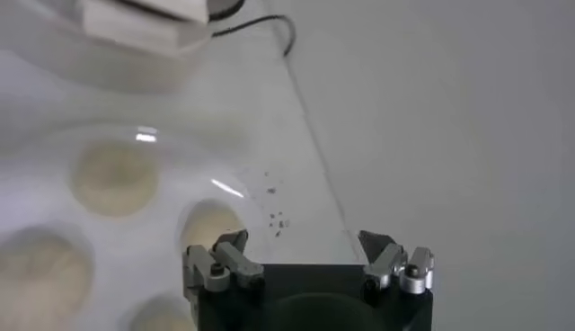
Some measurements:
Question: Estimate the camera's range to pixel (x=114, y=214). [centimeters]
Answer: I'd estimate 30.1 centimeters.

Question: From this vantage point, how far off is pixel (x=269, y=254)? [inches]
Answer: Depth: 15.6 inches.

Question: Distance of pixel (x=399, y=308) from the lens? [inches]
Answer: It's about 5.2 inches away.

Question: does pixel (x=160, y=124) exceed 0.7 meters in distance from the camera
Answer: no

